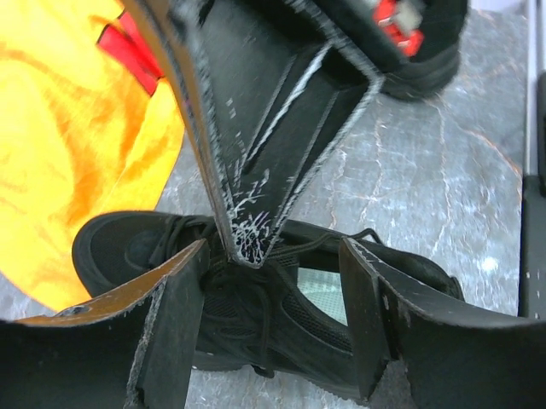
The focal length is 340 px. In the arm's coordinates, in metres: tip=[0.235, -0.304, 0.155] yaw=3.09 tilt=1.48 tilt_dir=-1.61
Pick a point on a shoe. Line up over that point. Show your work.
Shoe: pixel (260, 323)
Where the gripper would land: (274, 247)
Gap right in the image ~ -0.011 m
Gap up in the image ~ -0.017 m
Image right, in the arm's axes = (cos(yaw), sin(yaw)) = (cos(3.09), sin(3.09)) = (-0.999, 0.052)
Image up, in the arm's axes = (-sin(yaw), cos(yaw)) = (-0.052, -0.999)
Move = gap right * image right + gap up * image up = -0.011 * (-0.999, 0.052) + (-0.017) * (-0.052, -0.999) = (0.012, 0.016) m
New position = tip + move = (0.235, -0.304) + (0.012, 0.016) = (0.247, -0.288) m
Distance to move = sqrt(0.012**2 + 0.016**2) = 0.02000 m
Lined up before moving (within 0.02 m)? 0.02000 >= 0.02, so no
